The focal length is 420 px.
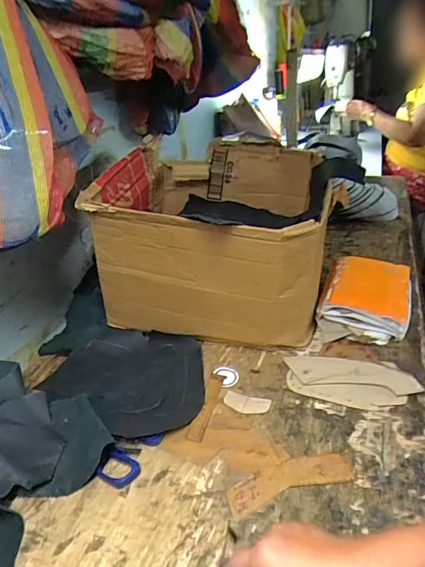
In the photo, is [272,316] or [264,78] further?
[264,78]

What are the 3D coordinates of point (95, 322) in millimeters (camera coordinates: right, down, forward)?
(-207, 69, 741)

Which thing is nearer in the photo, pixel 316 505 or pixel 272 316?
pixel 316 505

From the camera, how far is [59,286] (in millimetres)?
775

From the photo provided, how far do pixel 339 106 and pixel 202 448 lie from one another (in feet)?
4.855

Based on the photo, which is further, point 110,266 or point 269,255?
point 110,266

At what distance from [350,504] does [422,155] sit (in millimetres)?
1441

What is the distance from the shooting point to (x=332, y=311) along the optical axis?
2.213 ft

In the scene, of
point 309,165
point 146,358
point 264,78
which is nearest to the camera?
point 146,358

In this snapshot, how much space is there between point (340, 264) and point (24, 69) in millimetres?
596

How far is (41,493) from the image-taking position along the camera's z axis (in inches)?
19.20

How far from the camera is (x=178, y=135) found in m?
1.165

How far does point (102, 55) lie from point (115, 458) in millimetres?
560

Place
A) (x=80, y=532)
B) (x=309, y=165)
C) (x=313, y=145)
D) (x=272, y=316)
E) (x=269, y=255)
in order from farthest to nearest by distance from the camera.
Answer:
(x=313, y=145), (x=309, y=165), (x=272, y=316), (x=269, y=255), (x=80, y=532)

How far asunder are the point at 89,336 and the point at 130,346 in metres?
0.080

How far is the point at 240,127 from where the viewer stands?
152.2cm

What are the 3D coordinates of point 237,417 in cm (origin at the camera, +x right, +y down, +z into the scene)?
(3.4, 17.8, 56.0)

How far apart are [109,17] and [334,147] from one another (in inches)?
33.99

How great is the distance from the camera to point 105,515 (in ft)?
1.501

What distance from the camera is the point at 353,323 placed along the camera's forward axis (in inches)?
26.45

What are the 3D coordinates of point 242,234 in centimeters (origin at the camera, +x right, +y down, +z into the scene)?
(3.9, -6.3, 53.9)

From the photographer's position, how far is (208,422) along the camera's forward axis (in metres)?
0.554

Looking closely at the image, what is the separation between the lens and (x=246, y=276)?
581 mm
